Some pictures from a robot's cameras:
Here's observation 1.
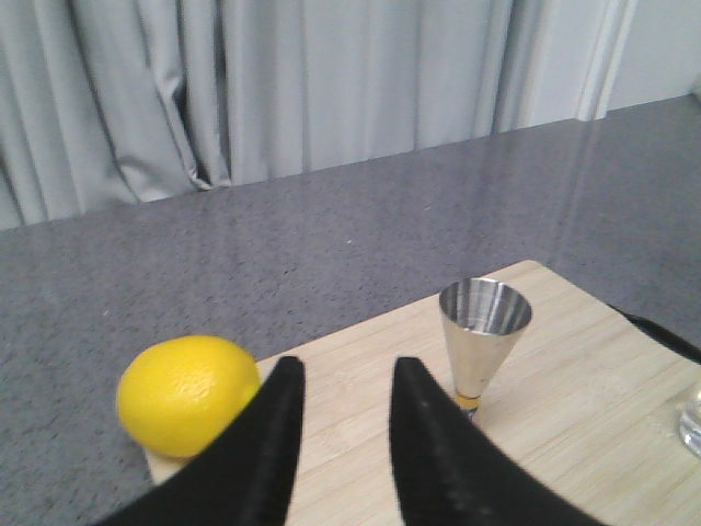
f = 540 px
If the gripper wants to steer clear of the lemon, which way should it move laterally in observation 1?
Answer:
right
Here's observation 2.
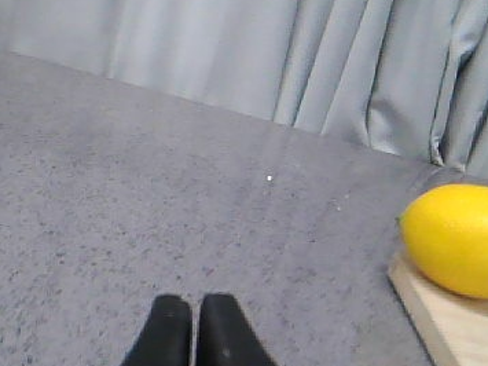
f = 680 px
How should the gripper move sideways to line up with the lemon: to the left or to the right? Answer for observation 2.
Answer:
right
